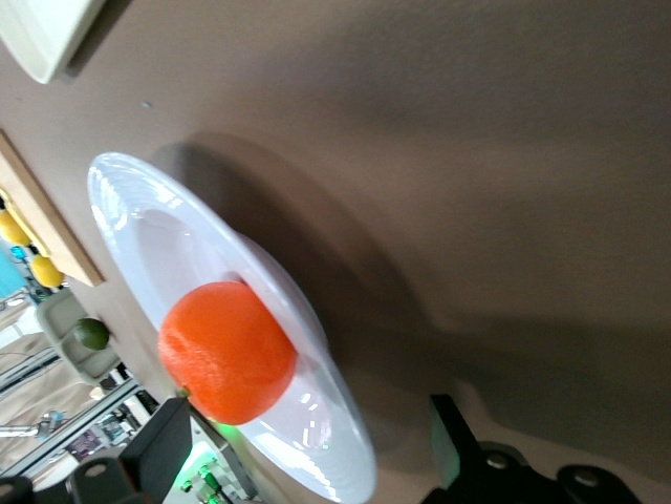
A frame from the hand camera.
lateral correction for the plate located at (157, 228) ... Left by 0.09 m
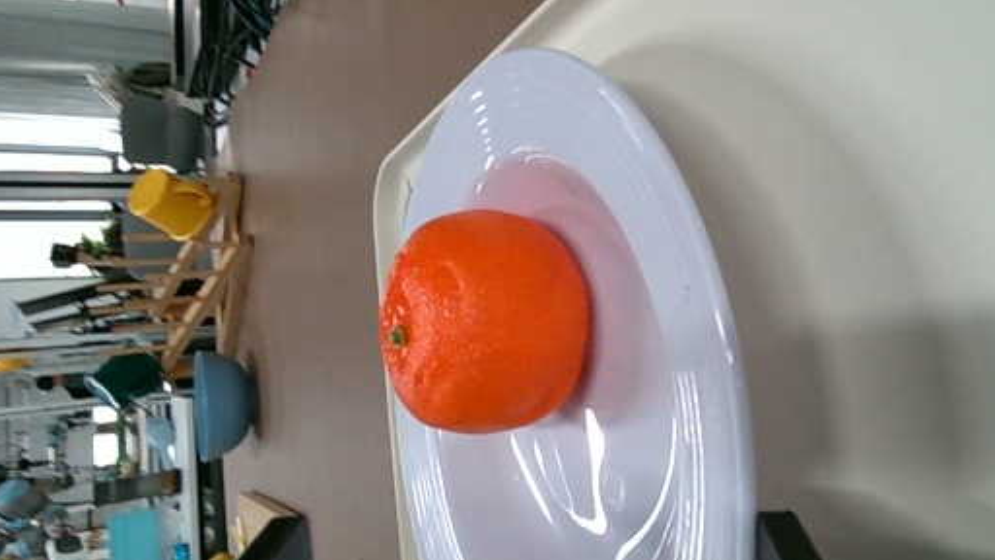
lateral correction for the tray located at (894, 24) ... Right by 0.08 m
